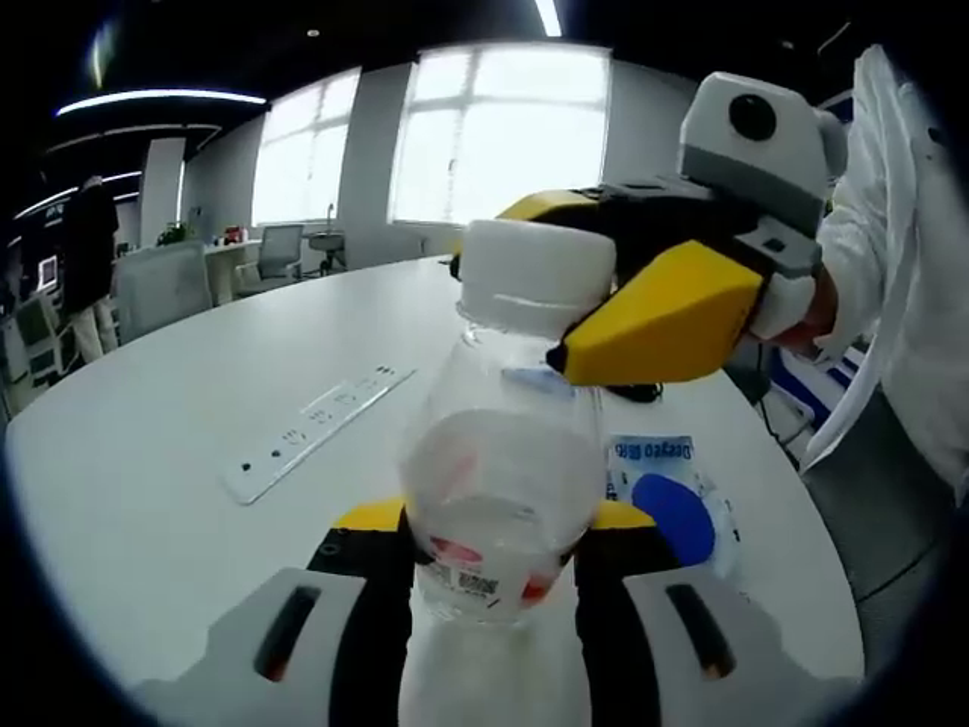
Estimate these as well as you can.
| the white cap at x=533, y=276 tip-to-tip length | 0.03 metres |
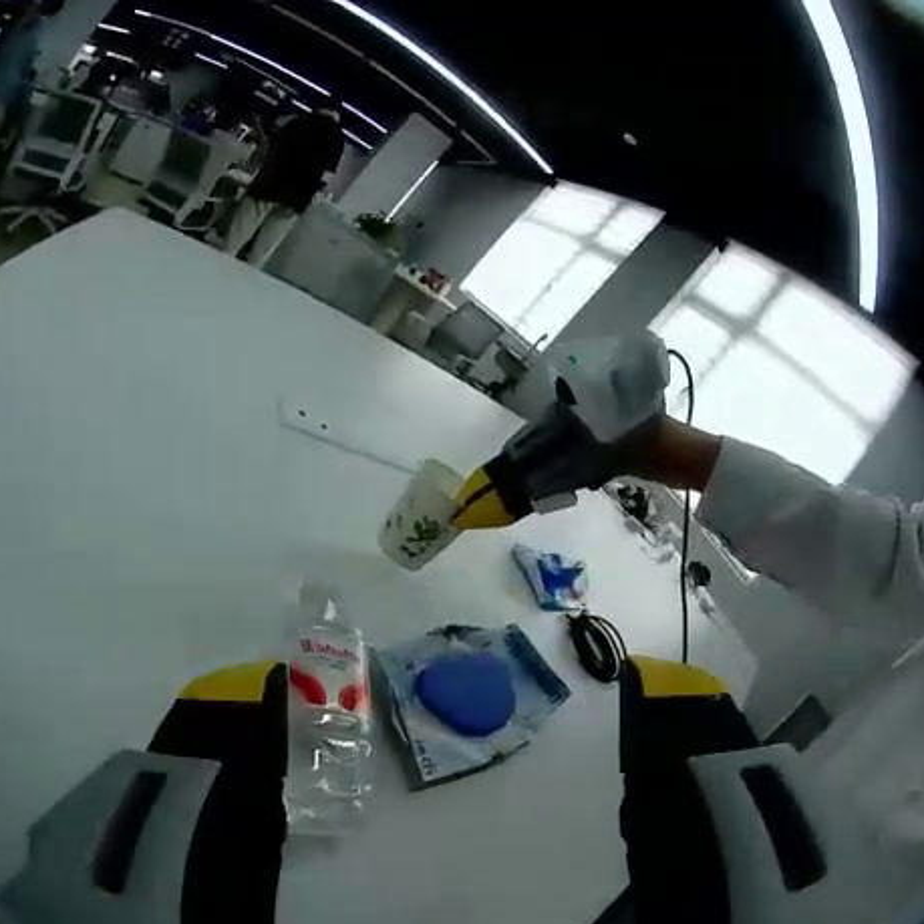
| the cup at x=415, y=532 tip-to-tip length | 0.09 metres |
